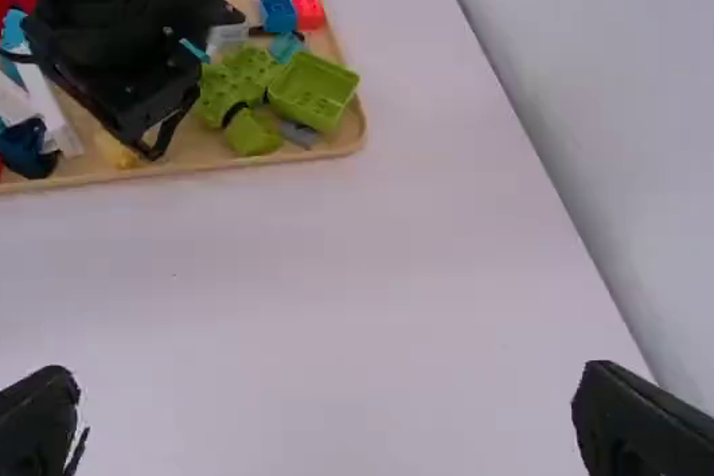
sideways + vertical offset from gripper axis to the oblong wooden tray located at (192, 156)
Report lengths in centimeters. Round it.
Left by 11cm, then down by 9cm
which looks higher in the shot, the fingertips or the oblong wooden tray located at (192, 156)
The oblong wooden tray located at (192, 156)
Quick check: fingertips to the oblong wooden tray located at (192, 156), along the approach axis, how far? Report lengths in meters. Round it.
~0.35m
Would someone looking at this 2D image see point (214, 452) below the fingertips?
Yes
